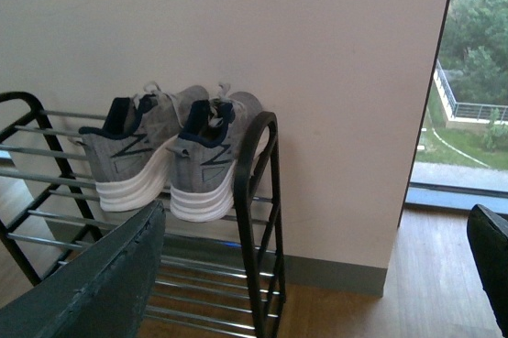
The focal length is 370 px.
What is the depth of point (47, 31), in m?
0.630
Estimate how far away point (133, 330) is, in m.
0.084
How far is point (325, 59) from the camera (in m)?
0.580
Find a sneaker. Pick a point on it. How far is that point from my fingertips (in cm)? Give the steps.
Where the fingertips would meet: at (316, 213), depth ~ 10.0 cm
Sneaker: at (128, 157), depth ~ 41.1 cm
Ahead = object depth - fingertip depth = 41.1 - 10.0 = 31.1 cm
Right of the fingertips ~ -18.7 cm
Down from the fingertips ~ 0.6 cm
Distance = sqrt(ahead**2 + right**2 + down**2) = sqrt(31.1**2 + (-18.7)**2 + 0.6**2) = 36.3 cm
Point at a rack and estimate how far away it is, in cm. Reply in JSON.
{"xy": [218, 287], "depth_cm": 93.8}
